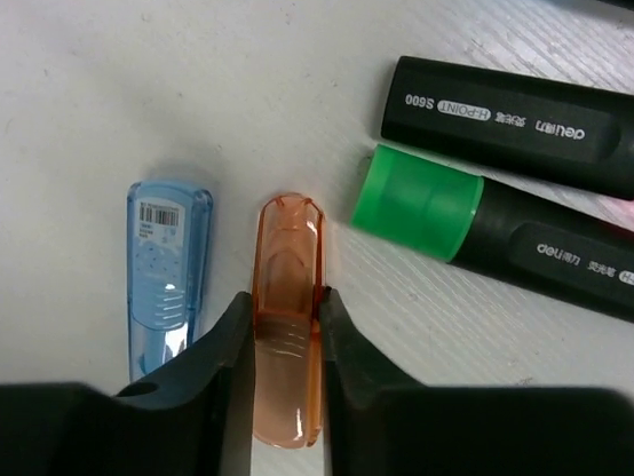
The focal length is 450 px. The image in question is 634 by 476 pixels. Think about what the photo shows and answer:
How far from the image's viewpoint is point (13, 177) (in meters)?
0.16

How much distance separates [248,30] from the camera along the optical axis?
138 mm

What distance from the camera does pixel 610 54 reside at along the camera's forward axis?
12.9 cm

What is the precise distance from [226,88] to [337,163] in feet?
0.14

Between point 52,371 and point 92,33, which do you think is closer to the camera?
point 92,33

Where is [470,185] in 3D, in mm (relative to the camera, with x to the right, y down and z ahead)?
(43, -14, 126)

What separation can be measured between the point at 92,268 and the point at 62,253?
0.01m

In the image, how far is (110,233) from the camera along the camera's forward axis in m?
0.16

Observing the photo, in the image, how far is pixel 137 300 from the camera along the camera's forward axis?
0.15 m

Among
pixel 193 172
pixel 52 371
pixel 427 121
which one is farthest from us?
pixel 52 371

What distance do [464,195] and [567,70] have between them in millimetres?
48

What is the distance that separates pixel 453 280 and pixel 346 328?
0.05m

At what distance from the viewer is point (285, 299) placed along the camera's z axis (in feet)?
0.46

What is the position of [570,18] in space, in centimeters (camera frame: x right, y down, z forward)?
(7.1, -6.2, 12.8)

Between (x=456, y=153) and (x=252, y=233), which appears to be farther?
(x=252, y=233)

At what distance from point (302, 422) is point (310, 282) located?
0.04 m

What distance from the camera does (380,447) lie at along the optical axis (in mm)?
38

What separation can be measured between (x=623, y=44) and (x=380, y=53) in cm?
6.7

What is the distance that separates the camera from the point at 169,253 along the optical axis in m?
0.14

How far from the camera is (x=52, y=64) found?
0.480 feet

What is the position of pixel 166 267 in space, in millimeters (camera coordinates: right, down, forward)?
(-48, 9, 144)

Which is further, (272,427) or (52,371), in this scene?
(52,371)

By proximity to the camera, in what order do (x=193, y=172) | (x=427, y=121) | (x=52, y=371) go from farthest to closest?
(x=52, y=371), (x=193, y=172), (x=427, y=121)
